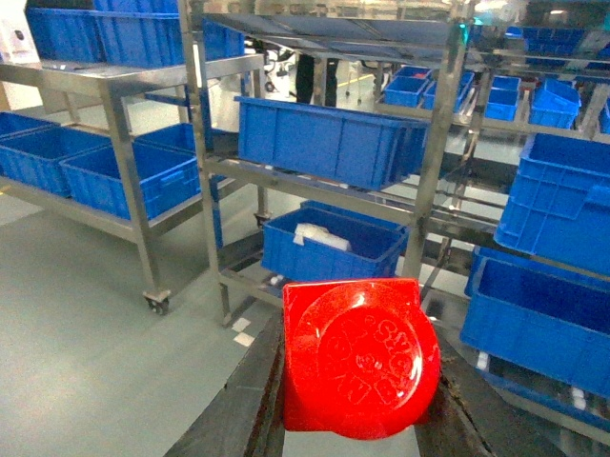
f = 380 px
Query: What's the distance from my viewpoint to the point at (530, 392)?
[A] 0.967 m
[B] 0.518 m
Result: [A]
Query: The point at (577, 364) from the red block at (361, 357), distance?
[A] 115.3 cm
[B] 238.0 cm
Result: [A]
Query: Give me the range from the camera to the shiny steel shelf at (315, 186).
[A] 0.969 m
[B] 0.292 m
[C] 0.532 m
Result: [A]
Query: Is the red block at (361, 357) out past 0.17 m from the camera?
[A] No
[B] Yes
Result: [A]
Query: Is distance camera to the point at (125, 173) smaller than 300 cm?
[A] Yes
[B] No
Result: [A]
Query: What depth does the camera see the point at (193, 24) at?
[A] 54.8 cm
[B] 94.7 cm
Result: [B]
